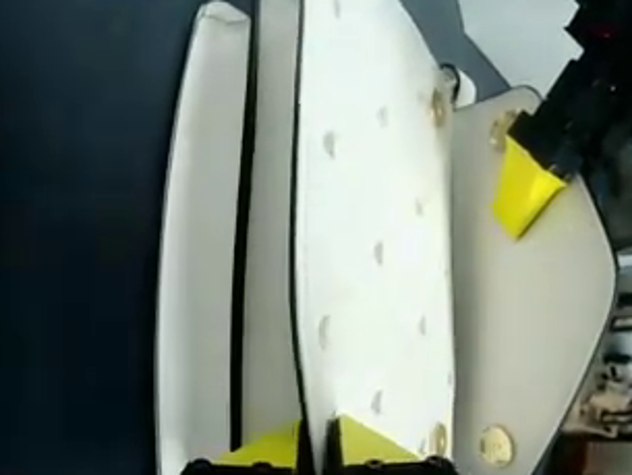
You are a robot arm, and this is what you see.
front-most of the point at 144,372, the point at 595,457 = The point at 144,372
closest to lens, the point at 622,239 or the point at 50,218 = The point at 50,218
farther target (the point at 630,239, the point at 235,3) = The point at 630,239
